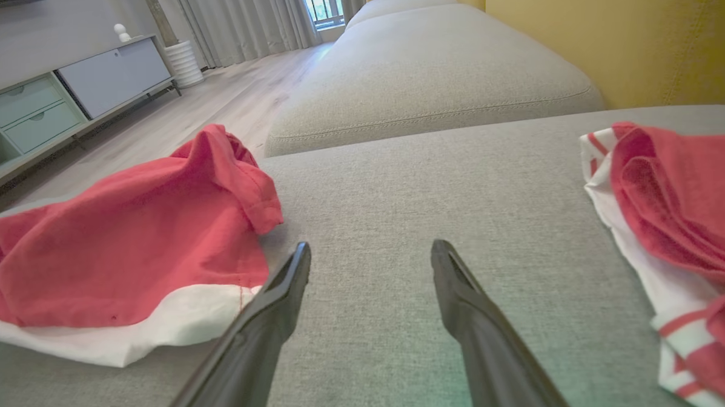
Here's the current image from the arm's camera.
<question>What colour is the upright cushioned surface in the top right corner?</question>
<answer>It is yellow.</answer>
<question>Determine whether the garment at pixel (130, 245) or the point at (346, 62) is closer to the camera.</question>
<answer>The garment at pixel (130, 245)</answer>
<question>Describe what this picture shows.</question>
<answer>A gripper points at a grey fabric sofa with red and white cloth items lying to the left and right, in a room with a low cabinet, a plant pot and curtains in the background.</answer>
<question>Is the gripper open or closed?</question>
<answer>It is open.</answer>
